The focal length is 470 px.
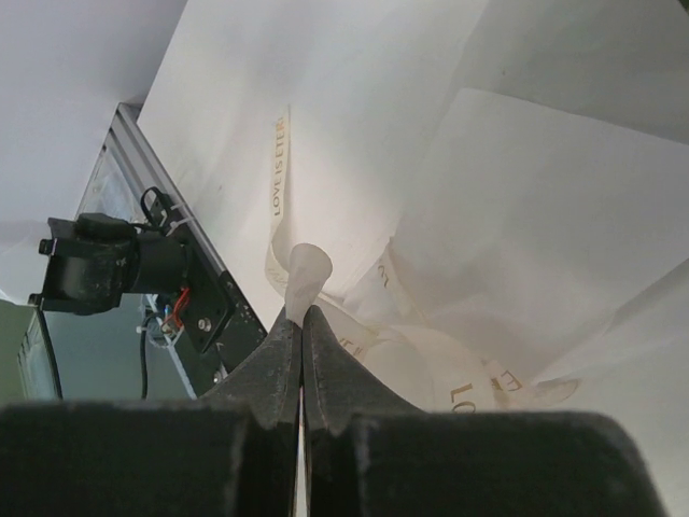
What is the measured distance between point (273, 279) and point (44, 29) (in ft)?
1.458

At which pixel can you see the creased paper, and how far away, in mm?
(548, 215), 209 mm

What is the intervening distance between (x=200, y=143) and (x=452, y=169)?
353mm

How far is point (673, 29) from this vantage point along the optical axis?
0.591 feet

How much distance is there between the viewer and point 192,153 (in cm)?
51.4

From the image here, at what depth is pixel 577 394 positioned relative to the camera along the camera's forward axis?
252 mm

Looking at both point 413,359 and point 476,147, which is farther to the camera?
point 413,359

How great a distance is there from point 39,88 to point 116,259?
34.3cm

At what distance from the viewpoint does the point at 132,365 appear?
55.7 cm

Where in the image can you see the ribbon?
(308, 268)

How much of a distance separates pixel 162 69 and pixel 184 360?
0.372 meters

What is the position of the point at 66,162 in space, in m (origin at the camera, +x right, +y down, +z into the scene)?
(-0.417, -0.144, 0.660)

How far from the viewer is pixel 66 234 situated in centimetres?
37.7

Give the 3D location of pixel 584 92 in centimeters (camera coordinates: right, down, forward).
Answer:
(9.7, -6.8, 19.5)

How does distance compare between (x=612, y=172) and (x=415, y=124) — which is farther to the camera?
(x=415, y=124)

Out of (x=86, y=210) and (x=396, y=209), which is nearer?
(x=396, y=209)

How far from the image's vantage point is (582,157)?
198mm

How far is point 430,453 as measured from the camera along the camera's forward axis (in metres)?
0.031

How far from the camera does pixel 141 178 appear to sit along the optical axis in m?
0.586
